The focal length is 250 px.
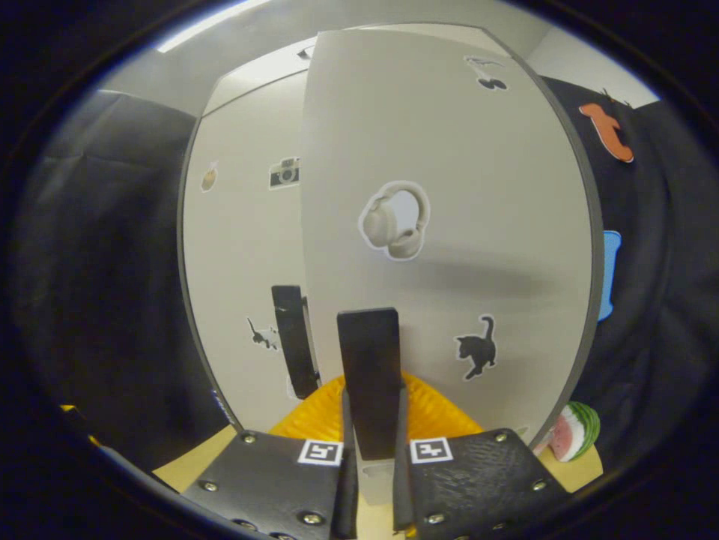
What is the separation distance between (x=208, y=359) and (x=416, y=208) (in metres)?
0.50

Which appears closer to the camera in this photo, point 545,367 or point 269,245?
point 545,367

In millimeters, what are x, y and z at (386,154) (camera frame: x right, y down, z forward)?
(18, -96, 157)

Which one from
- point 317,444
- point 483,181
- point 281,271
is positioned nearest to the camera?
point 317,444

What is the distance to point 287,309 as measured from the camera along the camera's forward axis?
28.0 centimetres

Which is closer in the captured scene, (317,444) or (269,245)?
(317,444)

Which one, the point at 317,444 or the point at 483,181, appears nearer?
the point at 317,444

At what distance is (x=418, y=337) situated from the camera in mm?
166

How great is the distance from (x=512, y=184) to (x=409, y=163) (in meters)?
0.08

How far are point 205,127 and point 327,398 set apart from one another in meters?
0.55

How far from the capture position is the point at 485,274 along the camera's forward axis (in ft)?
0.49

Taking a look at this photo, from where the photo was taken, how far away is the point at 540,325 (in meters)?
0.14

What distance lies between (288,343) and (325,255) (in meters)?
0.17

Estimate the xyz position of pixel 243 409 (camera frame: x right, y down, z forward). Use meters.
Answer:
(-0.260, 0.338, 0.392)

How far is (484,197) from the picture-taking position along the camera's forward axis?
145mm

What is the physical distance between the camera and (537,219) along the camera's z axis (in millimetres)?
136

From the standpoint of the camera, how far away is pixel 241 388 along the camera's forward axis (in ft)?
1.25

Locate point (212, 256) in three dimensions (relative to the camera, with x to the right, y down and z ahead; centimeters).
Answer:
(-24.5, -2.6, 34.5)

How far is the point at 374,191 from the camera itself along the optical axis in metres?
0.16

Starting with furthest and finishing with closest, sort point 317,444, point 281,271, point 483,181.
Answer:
point 281,271 > point 483,181 > point 317,444

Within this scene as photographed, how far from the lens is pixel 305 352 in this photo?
0.906 feet

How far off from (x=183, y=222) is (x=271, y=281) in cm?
25.0

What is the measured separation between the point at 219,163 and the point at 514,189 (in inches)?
16.67
